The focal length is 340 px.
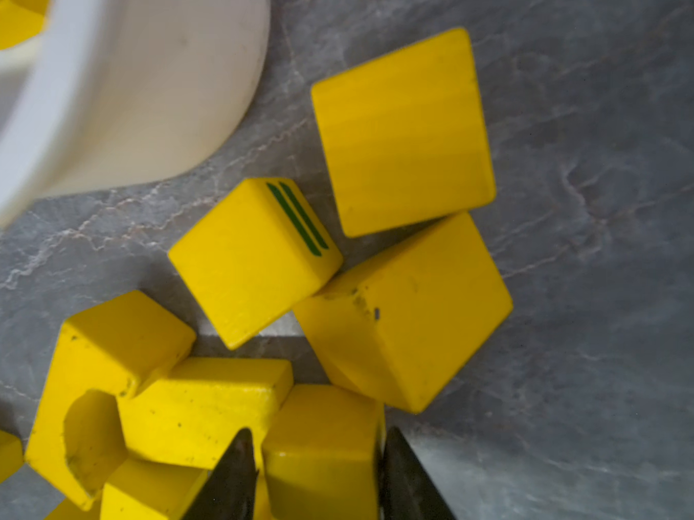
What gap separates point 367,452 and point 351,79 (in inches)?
2.99

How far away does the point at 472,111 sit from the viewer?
64mm

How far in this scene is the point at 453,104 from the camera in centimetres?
6.4

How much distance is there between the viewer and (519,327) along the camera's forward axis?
100 millimetres

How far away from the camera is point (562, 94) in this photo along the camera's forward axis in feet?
0.285

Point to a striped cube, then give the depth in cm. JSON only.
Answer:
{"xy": [254, 262], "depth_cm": 7.8}

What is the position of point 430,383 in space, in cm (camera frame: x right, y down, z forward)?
(1.8, 2.6, 8.0)

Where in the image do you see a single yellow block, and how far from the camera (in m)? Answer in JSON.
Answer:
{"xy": [323, 476], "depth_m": 0.083}

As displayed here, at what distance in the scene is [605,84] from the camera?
0.085 m

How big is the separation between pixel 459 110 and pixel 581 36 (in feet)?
0.148

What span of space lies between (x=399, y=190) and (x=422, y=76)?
0.019 m

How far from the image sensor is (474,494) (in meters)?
0.112

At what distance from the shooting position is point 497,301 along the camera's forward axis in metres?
0.094

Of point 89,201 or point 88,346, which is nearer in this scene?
point 88,346

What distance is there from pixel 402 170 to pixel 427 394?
4.6cm

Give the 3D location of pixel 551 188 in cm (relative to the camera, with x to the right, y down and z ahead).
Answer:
(5.0, -1.7, 9.1)

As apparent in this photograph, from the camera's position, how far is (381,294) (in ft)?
0.250
